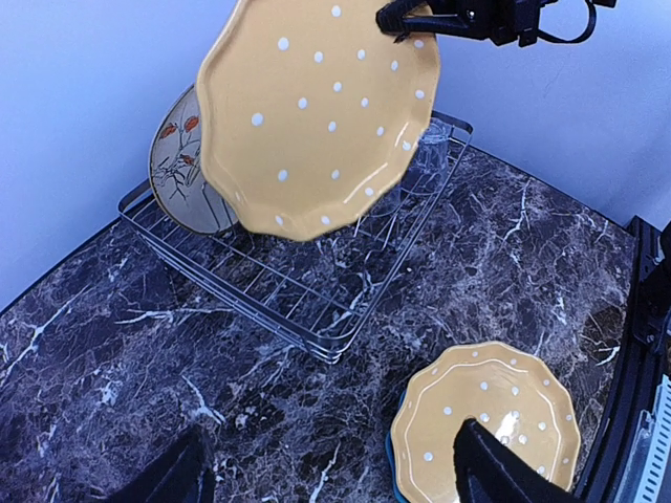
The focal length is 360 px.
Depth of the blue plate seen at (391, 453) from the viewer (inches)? I'd say 11.0in.
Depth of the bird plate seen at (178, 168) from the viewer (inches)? I'd say 15.3in.
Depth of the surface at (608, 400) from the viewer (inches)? I'd say 12.3in.
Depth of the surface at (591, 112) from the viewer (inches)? I'd say 19.5in.
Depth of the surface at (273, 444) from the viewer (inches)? I'd say 12.2in.
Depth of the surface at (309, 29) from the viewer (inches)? I'd say 7.4in.
